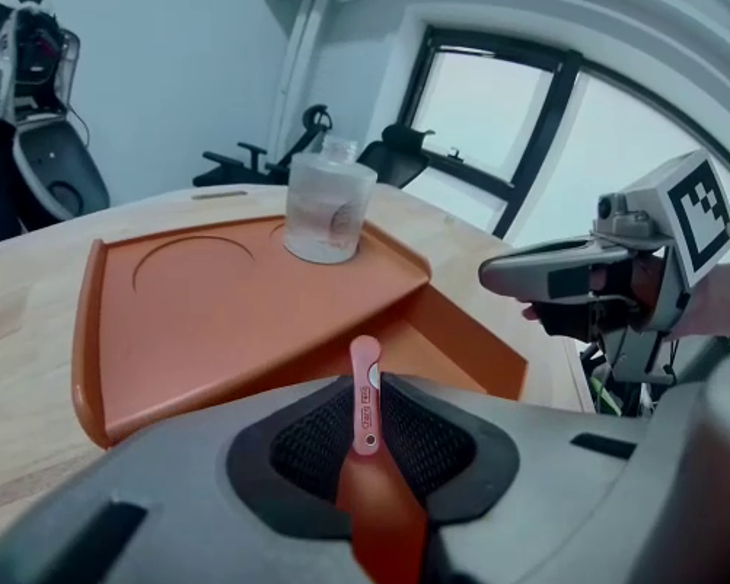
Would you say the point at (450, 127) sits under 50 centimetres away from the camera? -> nope
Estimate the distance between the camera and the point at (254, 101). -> 127.1 centimetres
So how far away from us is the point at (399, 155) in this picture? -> 100.9 centimetres
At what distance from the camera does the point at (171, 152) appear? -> 109.1 centimetres
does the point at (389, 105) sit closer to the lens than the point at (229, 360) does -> nope
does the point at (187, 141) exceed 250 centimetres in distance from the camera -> nope
